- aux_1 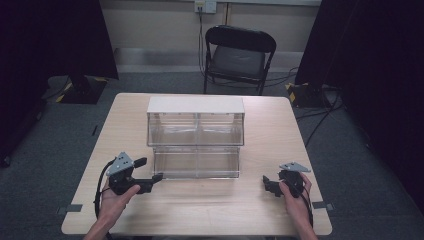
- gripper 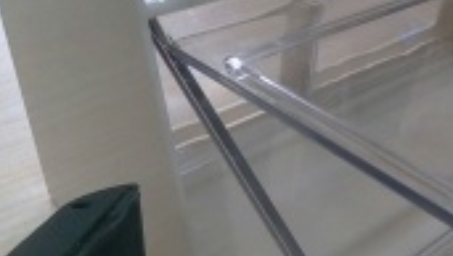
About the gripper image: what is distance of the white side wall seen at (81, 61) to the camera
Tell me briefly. It's roughly 150 mm from the lens.
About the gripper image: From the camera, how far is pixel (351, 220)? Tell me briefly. Somewhere near 240 mm.
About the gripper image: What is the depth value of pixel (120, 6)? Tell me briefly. Looks like 121 mm.
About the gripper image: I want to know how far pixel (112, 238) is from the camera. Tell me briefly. The depth is 87 mm.
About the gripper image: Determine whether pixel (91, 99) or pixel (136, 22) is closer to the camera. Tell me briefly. The nearer one is pixel (136, 22).
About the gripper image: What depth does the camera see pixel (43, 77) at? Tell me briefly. It's roughly 180 mm from the lens.
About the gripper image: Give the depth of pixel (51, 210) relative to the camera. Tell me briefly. Depth: 243 mm.
